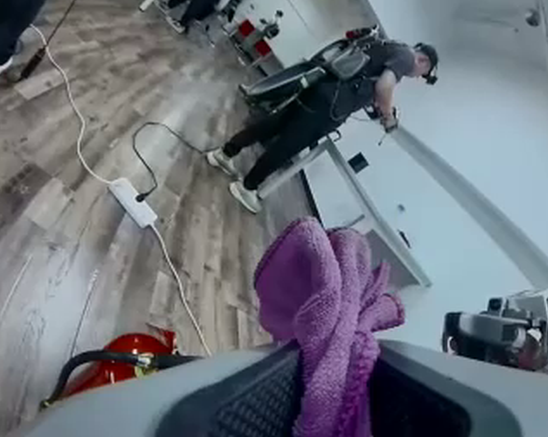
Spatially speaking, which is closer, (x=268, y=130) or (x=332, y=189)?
(x=268, y=130)

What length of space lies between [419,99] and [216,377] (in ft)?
11.329

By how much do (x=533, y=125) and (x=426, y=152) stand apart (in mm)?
1049

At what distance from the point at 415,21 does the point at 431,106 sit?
134.3 cm

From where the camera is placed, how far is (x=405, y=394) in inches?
2.63

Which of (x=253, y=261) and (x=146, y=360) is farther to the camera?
(x=253, y=261)

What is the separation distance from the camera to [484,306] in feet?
4.268

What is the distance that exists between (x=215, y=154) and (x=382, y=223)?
123.4cm

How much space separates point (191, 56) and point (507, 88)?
11.627 feet

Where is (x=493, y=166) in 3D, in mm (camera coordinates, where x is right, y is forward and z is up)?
(1726, 1607, 422)

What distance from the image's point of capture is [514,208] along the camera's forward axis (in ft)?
4.428

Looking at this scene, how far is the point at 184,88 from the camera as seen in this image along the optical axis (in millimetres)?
2161

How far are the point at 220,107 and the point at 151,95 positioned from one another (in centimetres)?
108.0

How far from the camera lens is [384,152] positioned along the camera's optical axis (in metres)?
2.768

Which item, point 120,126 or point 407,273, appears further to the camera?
point 407,273

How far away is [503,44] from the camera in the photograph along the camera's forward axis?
1.875 meters

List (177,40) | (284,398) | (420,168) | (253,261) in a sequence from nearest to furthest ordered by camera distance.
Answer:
(284,398)
(253,261)
(420,168)
(177,40)

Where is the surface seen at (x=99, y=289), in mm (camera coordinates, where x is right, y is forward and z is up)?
(-539, 748, -212)

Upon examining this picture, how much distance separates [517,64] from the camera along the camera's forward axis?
5.964ft

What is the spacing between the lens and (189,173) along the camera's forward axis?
1.532m

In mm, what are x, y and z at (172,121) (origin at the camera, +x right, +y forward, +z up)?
(-698, 1700, 639)

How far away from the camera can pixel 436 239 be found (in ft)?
5.917

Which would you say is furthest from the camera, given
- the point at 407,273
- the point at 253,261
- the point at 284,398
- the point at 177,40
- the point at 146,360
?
the point at 177,40
